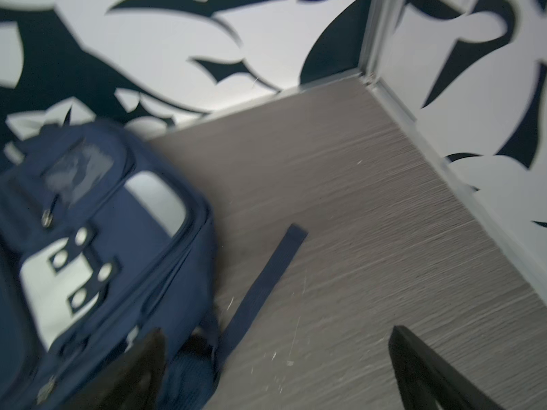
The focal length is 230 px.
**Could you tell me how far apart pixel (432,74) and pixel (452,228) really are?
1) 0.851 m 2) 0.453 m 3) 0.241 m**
3) 0.241 m

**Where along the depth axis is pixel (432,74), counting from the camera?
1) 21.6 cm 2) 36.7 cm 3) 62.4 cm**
2) 36.7 cm

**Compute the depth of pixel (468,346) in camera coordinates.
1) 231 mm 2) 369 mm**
1) 231 mm

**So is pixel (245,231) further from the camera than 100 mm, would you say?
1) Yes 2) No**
1) Yes

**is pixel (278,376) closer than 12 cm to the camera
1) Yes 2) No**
2) No

